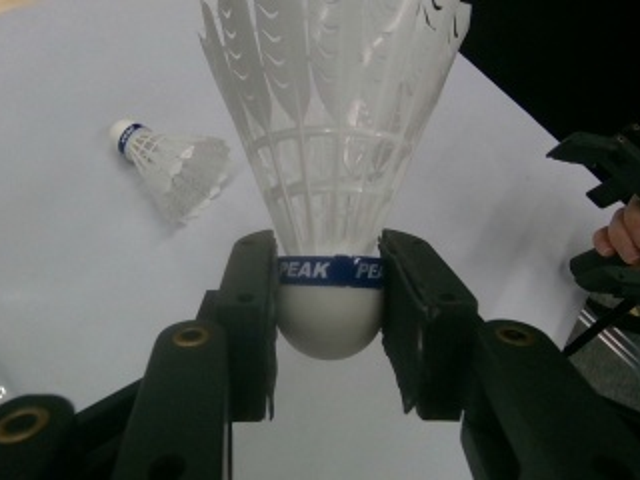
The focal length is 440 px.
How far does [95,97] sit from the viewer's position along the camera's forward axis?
0.308 metres

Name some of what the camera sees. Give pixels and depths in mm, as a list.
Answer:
- shuttlecock [329, 189]: 77 mm

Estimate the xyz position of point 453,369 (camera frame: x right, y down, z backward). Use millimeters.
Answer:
(22, 21, -73)

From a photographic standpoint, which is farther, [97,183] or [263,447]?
[97,183]

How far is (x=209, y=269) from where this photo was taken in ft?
0.957

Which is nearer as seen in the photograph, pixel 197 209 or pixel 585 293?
pixel 197 209

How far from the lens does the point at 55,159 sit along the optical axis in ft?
0.916

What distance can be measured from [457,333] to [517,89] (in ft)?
2.235

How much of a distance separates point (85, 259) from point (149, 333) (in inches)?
2.45

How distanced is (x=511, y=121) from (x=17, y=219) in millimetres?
470

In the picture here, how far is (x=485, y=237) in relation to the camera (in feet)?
1.318

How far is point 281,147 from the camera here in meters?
0.076

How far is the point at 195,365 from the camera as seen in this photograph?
61 mm

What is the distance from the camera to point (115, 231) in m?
0.277

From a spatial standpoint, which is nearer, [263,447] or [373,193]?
[373,193]

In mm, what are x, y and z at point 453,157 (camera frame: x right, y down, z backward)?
(127, -80, -429)

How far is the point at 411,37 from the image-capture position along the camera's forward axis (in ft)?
0.241

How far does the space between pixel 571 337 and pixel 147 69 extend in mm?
432
